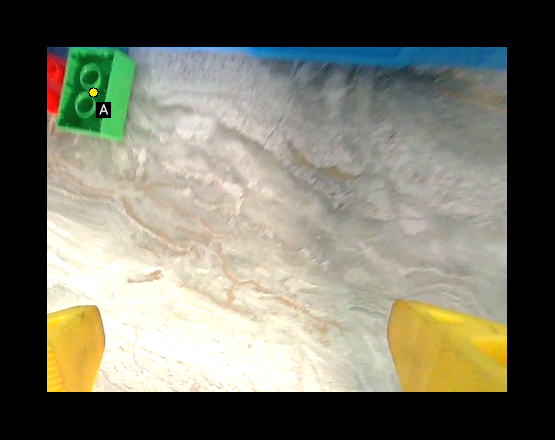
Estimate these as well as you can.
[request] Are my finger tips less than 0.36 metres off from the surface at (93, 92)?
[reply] yes
